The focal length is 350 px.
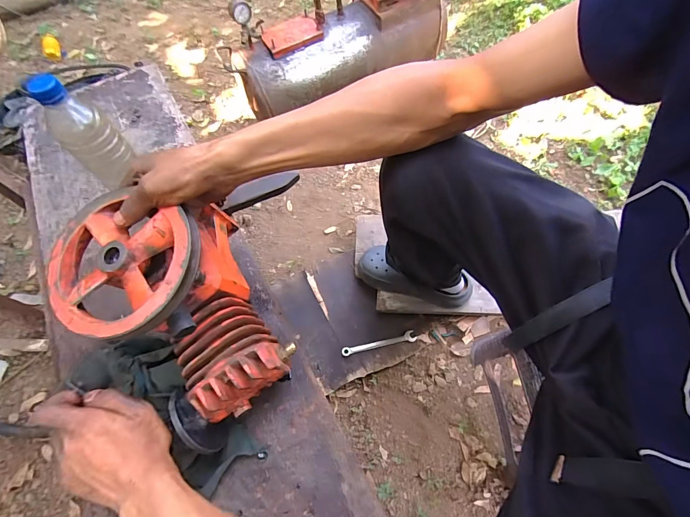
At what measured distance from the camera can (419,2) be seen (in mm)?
1012

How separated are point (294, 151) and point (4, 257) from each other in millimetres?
1257

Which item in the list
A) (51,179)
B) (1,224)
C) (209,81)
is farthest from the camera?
(209,81)

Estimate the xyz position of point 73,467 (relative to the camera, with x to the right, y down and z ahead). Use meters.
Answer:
(-0.249, 0.193, 0.332)

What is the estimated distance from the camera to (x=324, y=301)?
91.6 cm

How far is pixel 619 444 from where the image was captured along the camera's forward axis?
1.115 ft

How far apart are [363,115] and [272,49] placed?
2.682 ft

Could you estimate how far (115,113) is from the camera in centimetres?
71.4

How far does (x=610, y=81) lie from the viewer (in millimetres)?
236

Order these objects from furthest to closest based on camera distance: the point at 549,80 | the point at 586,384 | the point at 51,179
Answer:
the point at 51,179 > the point at 586,384 > the point at 549,80

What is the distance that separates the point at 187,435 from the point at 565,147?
1221mm

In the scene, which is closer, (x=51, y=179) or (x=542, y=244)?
(x=542, y=244)

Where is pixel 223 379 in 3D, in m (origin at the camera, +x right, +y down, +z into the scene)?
(-0.125, 0.125, 0.368)

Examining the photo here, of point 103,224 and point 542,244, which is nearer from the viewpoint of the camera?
point 103,224

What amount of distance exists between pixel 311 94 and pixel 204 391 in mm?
955

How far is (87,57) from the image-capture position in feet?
4.995

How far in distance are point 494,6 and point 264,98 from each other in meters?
1.076

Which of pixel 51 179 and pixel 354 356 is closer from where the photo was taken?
pixel 51 179

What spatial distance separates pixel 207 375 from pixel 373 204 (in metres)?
0.808

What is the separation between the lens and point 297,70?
39.80 inches

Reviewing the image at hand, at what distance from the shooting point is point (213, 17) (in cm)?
164.7

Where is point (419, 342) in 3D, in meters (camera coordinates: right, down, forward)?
(0.189, 0.210, 0.871)

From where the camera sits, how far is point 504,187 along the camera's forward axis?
388 millimetres
